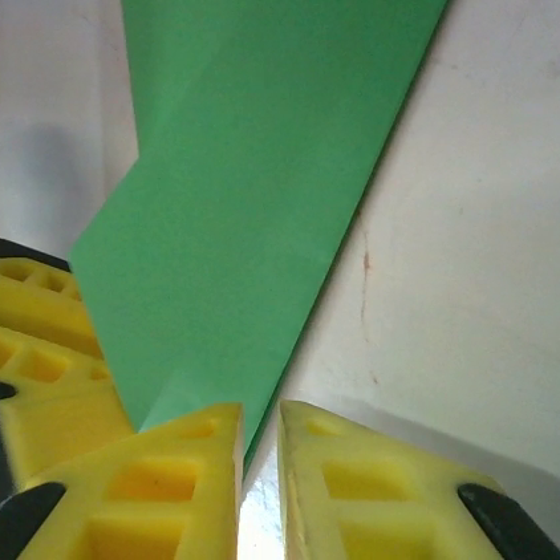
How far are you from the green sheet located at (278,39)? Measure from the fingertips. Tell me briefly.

Roughly 0.070 metres.

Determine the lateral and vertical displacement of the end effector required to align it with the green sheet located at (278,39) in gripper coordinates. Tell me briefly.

You'd move 0.003 metres right and 0.063 metres up.

